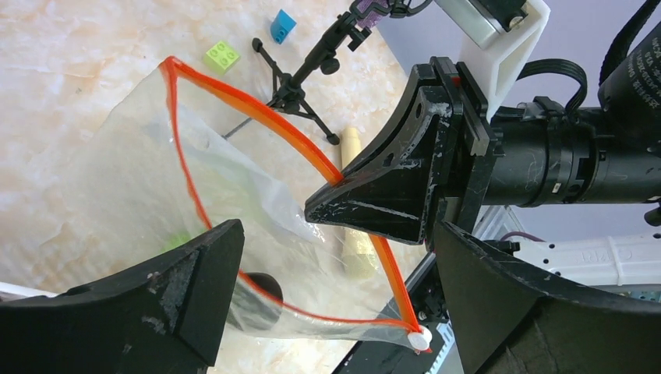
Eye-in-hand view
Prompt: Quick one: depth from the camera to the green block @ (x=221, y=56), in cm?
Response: 45.2 cm

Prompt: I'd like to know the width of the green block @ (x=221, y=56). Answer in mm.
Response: 41 mm

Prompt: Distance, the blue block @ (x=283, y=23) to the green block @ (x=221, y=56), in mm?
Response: 124 mm

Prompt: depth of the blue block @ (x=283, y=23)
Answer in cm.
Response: 51.9 cm

